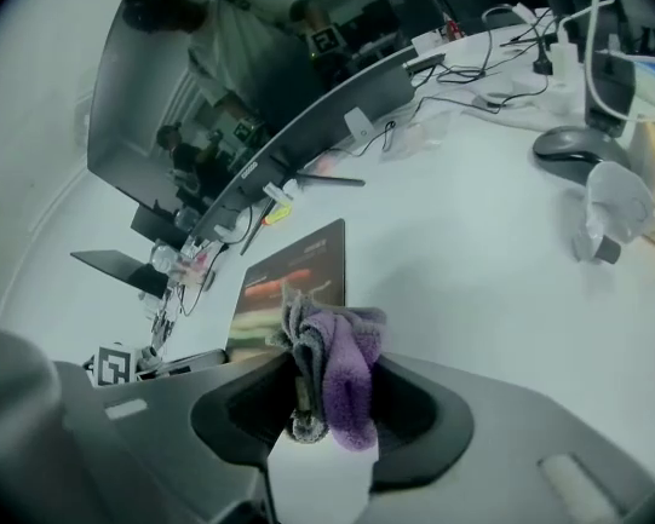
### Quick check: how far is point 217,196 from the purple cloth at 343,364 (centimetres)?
41.1 centimeters

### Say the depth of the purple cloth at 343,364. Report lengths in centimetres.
8.1 centimeters

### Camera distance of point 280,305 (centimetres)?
23.1 centimeters

